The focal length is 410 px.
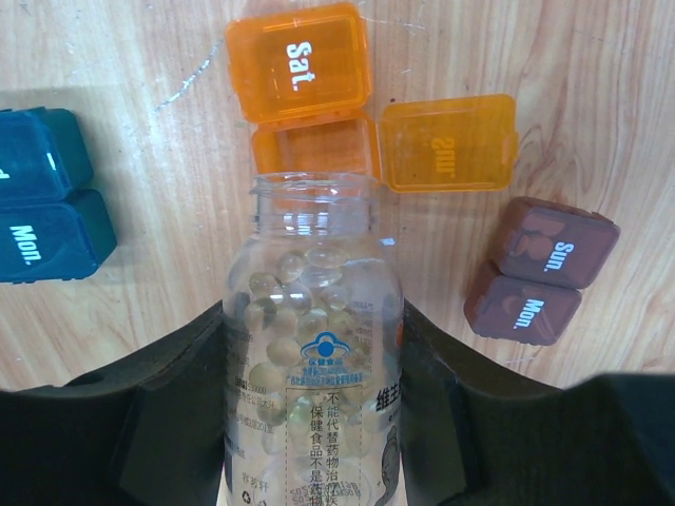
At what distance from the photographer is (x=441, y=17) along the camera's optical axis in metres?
0.13

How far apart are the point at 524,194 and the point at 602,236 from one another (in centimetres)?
3.2

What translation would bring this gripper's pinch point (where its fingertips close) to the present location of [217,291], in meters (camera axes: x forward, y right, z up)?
(0.029, -0.044, 0.002)

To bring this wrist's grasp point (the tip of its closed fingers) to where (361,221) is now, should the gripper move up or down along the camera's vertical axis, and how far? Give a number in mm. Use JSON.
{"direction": "up", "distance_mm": 27}

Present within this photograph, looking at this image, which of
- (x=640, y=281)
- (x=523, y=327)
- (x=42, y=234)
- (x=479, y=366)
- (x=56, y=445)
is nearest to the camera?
(x=56, y=445)

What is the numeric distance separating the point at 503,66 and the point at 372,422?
124mm

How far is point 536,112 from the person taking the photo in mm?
149

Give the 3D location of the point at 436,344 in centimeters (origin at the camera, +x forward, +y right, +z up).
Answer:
(9.5, 2.4, -2.2)

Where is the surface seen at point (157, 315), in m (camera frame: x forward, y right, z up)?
(0.182, -0.079, -0.029)

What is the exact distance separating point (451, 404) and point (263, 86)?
0.10m

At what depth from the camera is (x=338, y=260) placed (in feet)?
0.33

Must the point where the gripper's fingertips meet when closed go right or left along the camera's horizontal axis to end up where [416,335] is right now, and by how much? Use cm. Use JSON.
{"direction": "right", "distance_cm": 2.7}

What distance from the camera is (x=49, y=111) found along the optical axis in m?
0.13

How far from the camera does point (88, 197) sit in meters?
0.14

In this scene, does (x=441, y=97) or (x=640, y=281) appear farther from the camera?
(x=640, y=281)

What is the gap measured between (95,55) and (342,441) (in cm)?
14.1

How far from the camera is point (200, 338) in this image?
0.10m

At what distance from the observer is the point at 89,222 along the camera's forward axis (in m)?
0.14

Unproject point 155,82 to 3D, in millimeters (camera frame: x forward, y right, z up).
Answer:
(139, -61, 57)

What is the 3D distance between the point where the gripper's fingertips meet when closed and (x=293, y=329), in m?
0.05

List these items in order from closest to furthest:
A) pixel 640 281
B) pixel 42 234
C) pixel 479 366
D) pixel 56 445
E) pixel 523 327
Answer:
pixel 56 445 → pixel 479 366 → pixel 42 234 → pixel 523 327 → pixel 640 281

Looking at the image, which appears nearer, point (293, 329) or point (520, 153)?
point (293, 329)

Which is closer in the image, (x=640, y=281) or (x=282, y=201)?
(x=282, y=201)

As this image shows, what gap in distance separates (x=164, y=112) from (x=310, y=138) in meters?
0.05

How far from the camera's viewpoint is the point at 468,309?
0.560 feet

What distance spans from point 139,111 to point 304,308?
0.322 feet

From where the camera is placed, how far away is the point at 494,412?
0.05m
